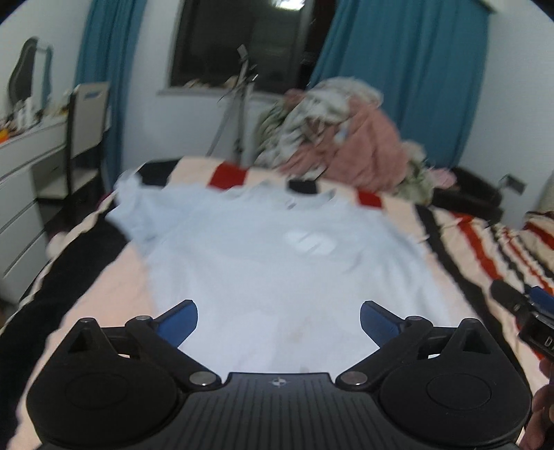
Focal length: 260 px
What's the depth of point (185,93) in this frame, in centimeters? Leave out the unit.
150.3
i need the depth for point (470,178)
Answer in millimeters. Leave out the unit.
1533
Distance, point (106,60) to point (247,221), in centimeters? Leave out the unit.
185.8
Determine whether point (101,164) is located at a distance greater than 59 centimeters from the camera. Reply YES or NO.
YES.
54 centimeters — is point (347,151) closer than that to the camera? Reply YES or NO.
NO.
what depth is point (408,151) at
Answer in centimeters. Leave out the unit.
129.7
